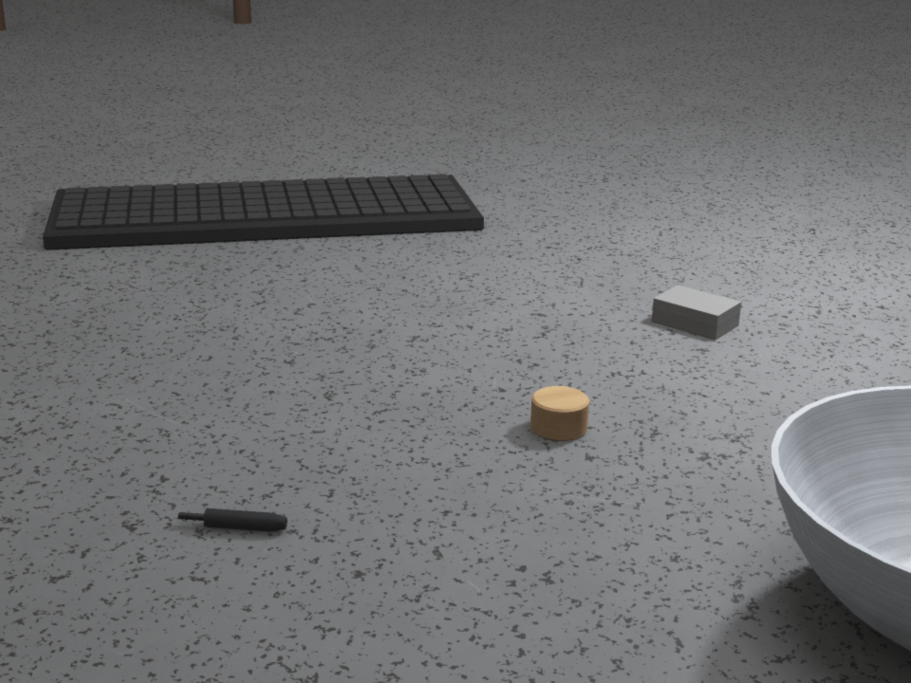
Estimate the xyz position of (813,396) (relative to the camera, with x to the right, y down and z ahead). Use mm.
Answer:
(221, 34, 773)

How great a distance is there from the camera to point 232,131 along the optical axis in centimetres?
136.7

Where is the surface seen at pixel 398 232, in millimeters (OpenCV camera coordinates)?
(-48, -91, 1048)

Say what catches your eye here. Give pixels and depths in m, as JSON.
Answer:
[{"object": "block", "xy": [696, 312], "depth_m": 0.856}, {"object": "cylinder", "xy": [559, 413], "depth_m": 0.704}]

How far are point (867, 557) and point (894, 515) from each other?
142mm

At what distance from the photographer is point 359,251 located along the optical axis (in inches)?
39.65

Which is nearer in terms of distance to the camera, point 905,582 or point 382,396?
point 905,582

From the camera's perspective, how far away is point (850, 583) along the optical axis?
0.503 m

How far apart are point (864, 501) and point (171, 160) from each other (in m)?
0.842

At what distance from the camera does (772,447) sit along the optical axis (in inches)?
22.14

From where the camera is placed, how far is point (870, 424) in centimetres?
62.1

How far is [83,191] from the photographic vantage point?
1.089 metres

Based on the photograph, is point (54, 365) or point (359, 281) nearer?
point (54, 365)

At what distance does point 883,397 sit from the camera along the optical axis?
622 mm

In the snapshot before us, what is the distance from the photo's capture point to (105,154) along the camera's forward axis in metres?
1.269

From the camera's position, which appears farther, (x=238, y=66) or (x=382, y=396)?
(x=238, y=66)

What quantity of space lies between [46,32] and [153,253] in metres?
1.080

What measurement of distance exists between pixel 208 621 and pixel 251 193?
23.67 inches
